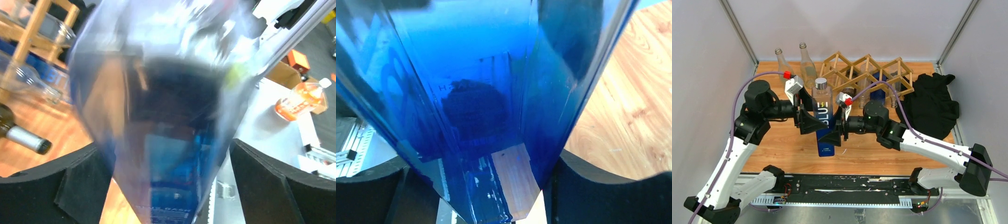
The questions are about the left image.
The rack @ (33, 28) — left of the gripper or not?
Yep
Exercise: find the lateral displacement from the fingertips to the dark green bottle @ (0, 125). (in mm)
311 millimeters to the left.
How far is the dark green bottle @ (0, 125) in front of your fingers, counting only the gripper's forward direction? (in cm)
Looks like 12.4 centimeters.
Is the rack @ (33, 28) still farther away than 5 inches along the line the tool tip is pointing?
Yep
